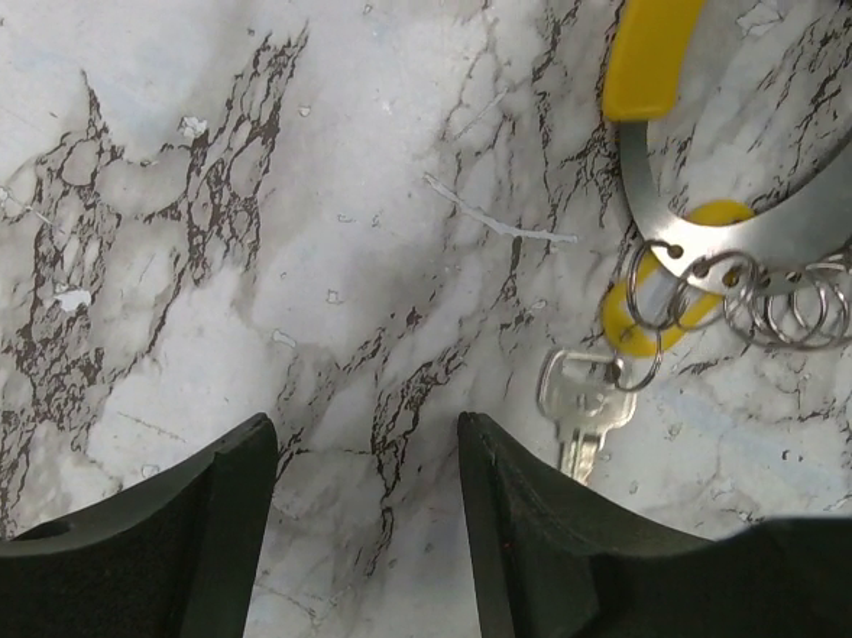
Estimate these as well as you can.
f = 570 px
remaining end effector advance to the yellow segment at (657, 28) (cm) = 6.4
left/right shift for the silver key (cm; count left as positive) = -5.9
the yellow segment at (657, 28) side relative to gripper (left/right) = right
